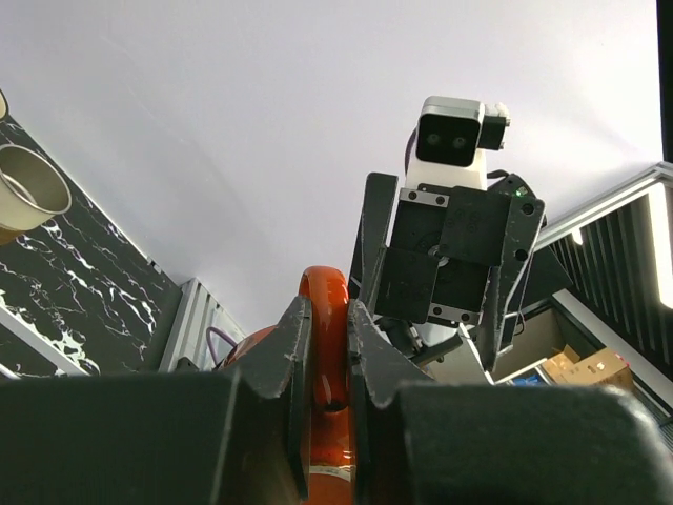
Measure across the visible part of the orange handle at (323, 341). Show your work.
True size ≈ 4.8 cm
Endpoints: (323, 266), (323, 408)
Size in pixels = 408 - 266 = 142 px
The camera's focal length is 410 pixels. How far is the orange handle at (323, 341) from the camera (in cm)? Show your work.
Distance from the camera = focal length * true size / size in pixels = 410 * 4.8 / 142 = 13.9 cm
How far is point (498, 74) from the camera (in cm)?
70.0
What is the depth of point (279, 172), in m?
0.72
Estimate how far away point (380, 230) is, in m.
0.27
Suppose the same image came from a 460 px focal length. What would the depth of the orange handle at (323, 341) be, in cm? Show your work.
Distance from the camera = focal length * true size / size in pixels = 460 * 4.8 / 142 = 15.5 cm
